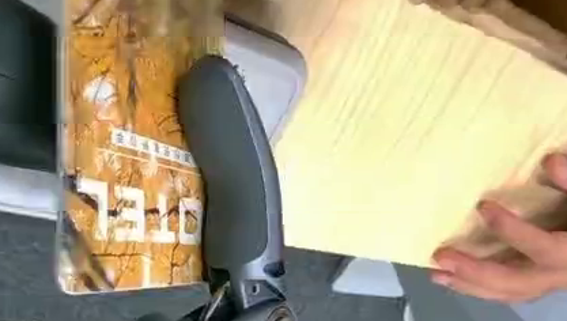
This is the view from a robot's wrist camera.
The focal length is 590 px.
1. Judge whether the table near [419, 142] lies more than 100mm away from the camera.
yes
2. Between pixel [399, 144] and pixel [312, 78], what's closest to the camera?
pixel [312, 78]
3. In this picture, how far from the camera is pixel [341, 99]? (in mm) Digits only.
269
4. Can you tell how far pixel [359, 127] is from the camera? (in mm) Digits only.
282
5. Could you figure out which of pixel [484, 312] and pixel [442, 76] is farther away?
pixel [484, 312]
